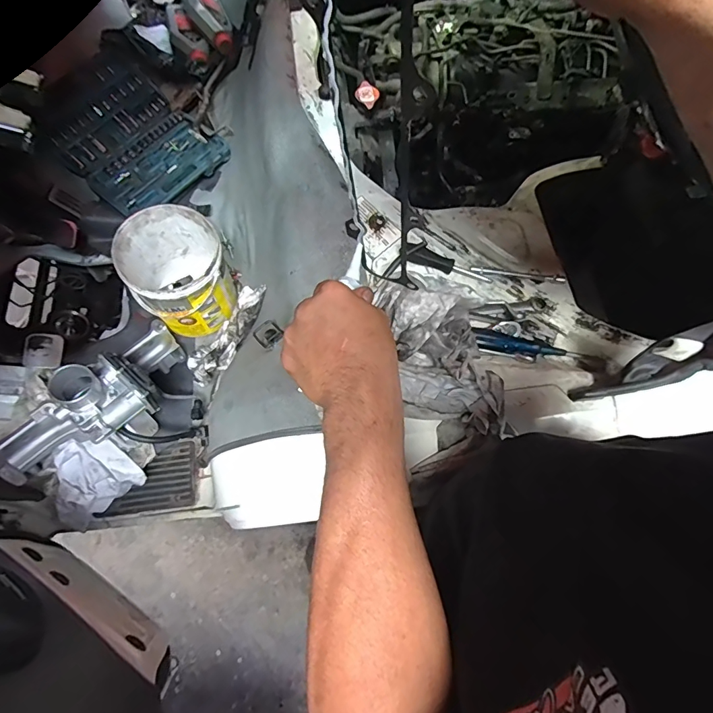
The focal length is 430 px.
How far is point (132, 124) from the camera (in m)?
0.920
